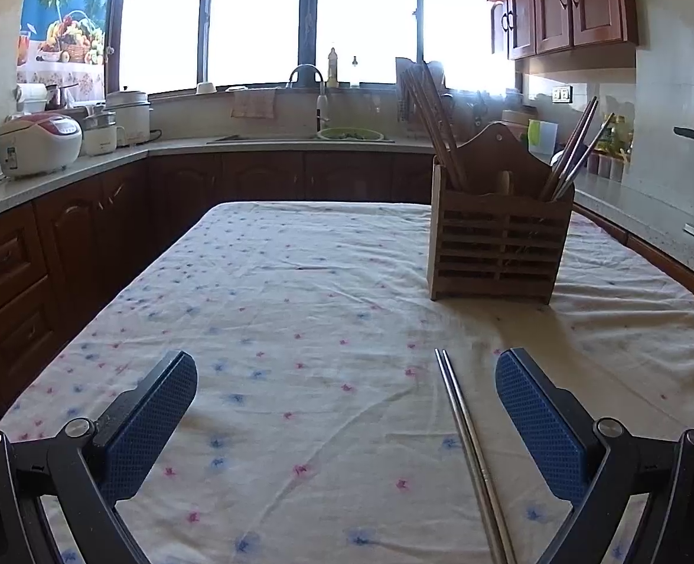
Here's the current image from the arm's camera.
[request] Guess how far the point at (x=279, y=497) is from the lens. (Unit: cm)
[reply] 17.0 centimeters
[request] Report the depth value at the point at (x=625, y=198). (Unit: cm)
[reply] 68.2 centimeters
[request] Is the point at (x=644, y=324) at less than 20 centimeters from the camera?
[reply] No
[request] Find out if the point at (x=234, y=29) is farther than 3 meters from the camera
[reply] No
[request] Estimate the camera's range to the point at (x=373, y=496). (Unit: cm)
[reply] 17.4 centimeters
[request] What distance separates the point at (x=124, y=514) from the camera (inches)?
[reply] 5.5 inches
